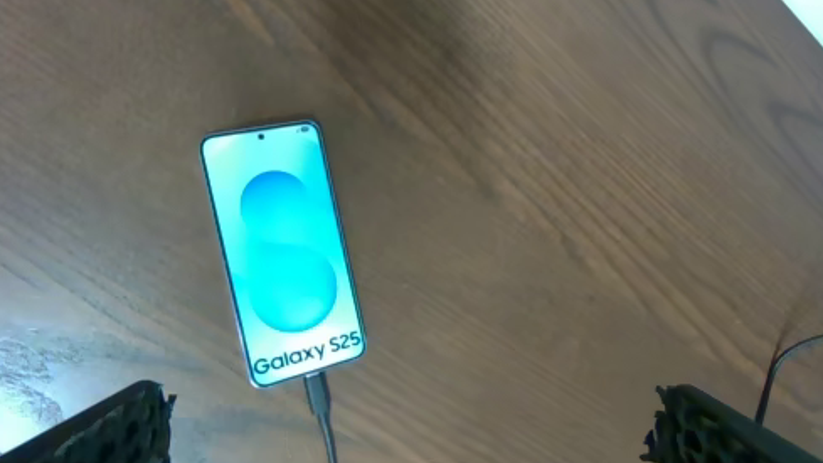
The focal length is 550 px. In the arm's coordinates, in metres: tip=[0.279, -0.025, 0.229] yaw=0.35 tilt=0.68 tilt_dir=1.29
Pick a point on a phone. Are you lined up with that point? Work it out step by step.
Phone: pixel (266, 165)
Spot straight below the gripper: (230, 309)
Offset right in the picture ≈ 0.016 m
Offset up in the picture ≈ 0.081 m
Picture right, in the arm's axes = (cos(yaw), sin(yaw)) = (cos(0.35), sin(0.35)) = (0.939, 0.343)
Picture up, in the arm's axes = (-sin(yaw), cos(yaw)) = (-0.343, 0.939)
Move = offset right × picture right + offset up × picture up = 0.016 × (0.939, 0.343) + 0.081 × (-0.343, 0.939) = (-0.013, 0.082) m
Target = tip + move = (0.279, -0.025) + (-0.013, 0.082) = (0.266, 0.057) m
Length of the move = √((-0.013)² + 0.082²) = 0.083 m
Lined up (within 0.02 m)? 0.083 ≥ 0.02, so no
